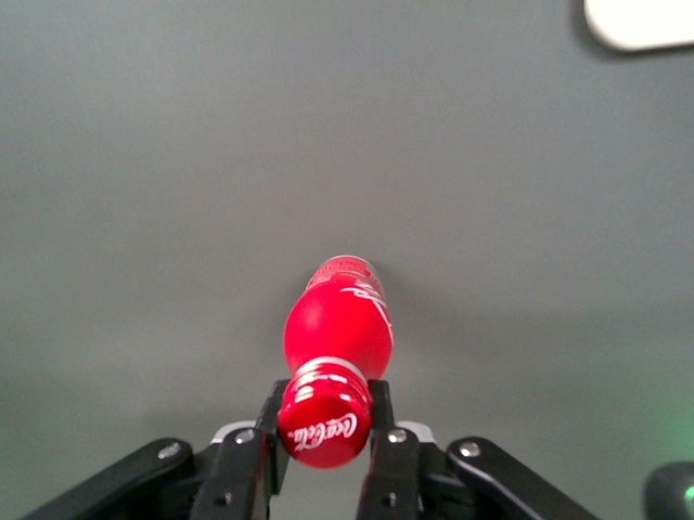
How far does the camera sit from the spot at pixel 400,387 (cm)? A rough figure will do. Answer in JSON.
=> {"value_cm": 35}
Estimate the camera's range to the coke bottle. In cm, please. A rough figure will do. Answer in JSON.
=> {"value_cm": 18}
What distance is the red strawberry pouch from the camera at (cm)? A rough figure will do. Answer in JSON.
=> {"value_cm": null}
